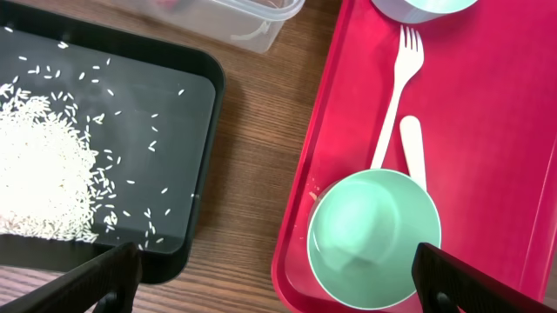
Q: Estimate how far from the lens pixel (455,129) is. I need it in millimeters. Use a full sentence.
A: Looking through the camera, pixel (455,129) is about 300 mm away.
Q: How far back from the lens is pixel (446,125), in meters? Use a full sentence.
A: From the viewpoint of this photo, pixel (446,125) is 0.298 m away.
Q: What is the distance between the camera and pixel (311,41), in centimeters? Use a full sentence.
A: Looking through the camera, pixel (311,41) is about 27.7 cm away.
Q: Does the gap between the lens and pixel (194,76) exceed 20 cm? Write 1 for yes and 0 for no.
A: 1
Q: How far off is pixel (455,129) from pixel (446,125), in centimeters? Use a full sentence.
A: Measured point to point, pixel (446,125) and pixel (455,129) are 1.1 cm apart.
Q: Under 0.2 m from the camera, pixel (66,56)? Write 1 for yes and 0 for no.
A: 0
